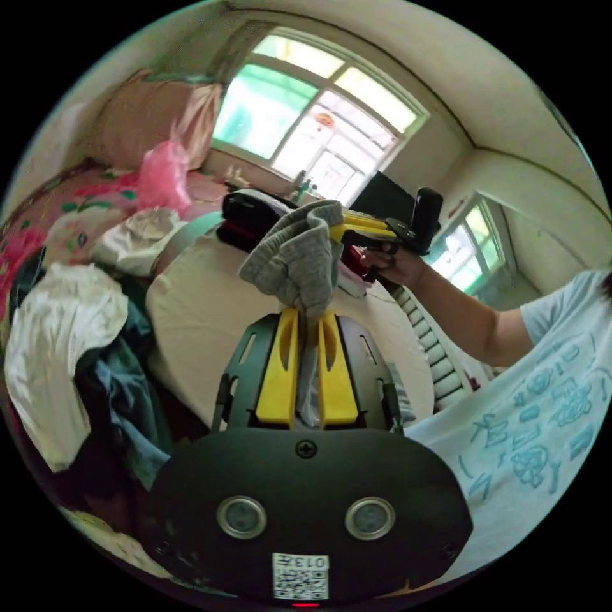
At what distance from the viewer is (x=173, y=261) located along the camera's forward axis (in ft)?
1.673

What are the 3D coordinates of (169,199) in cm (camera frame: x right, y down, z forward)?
(-78.9, -63.5, 70.4)

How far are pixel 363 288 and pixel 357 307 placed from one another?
15.3 centimetres

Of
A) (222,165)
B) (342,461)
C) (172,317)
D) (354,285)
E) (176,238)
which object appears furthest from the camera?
(222,165)

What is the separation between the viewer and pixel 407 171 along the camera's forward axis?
5.875 ft

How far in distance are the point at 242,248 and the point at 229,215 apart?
0.164 metres

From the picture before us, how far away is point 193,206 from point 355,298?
51.44 inches

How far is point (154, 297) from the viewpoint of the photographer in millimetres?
398

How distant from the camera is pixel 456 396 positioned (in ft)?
3.740

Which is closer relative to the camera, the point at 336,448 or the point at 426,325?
the point at 336,448

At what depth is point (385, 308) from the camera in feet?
4.229

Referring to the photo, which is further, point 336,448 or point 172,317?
point 172,317

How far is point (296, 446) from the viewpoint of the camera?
4.7 cm

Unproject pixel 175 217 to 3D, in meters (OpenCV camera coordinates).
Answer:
(-0.691, -0.490, 0.698)

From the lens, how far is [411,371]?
913 millimetres

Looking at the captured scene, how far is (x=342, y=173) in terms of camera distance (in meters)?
2.067

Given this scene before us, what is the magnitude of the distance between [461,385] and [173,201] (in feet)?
8.225

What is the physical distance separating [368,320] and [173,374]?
0.947m

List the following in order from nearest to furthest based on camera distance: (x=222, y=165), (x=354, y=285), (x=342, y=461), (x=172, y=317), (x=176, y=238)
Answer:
1. (x=342, y=461)
2. (x=172, y=317)
3. (x=176, y=238)
4. (x=354, y=285)
5. (x=222, y=165)

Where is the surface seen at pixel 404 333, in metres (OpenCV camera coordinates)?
(0.703, 0.156, 1.200)

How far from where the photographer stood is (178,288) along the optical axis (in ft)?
1.518

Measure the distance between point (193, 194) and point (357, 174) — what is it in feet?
7.032

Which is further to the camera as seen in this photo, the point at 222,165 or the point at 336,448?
the point at 222,165
